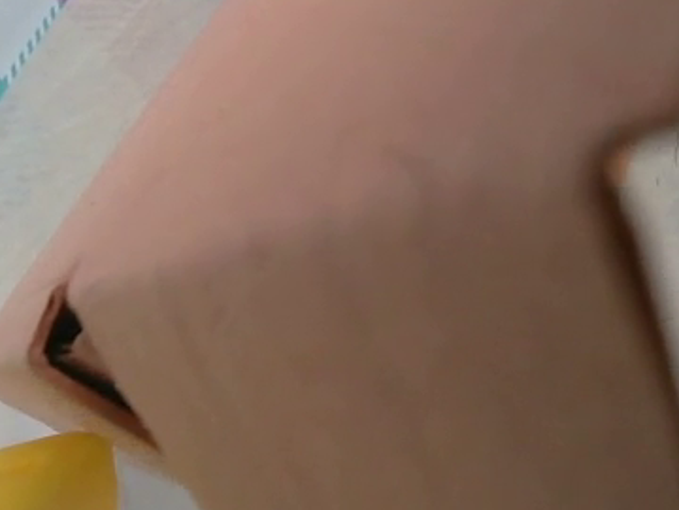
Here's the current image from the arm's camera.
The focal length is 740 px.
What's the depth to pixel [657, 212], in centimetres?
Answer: Pixel [657, 212] sits about 24.2 centimetres away.
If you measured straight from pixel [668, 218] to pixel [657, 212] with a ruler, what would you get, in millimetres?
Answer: Best guess: 4 millimetres.
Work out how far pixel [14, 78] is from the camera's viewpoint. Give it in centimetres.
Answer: Looks like 52.0 centimetres.
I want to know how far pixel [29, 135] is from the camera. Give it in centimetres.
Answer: Maybe 46.4 centimetres.
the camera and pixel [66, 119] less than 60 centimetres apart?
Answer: yes
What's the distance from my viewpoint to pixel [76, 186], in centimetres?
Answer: Its depth is about 40.8 centimetres.
